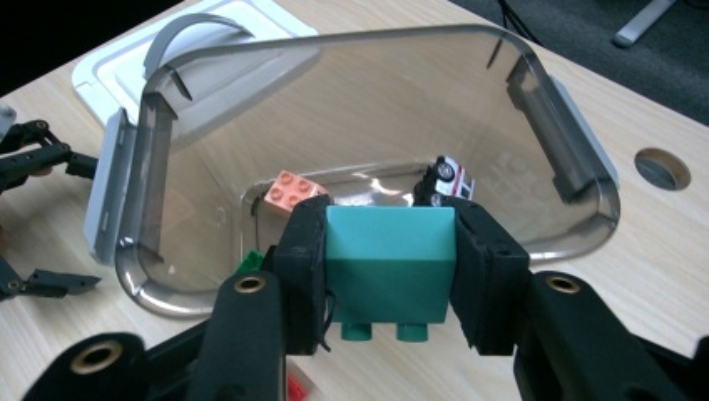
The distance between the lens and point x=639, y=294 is 28.5 centimeters.
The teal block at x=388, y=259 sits 8.8 centimeters from the camera.
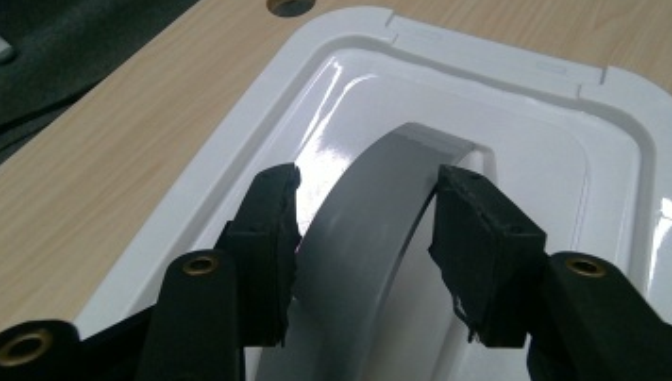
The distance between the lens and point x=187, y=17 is 40.2 centimeters.
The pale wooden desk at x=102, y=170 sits 32.2 centimeters from the camera.
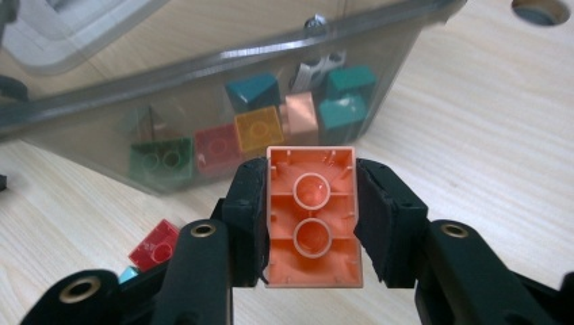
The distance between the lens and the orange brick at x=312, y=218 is 9.6 centimeters.
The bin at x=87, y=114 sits 10.7 centimeters from the camera.
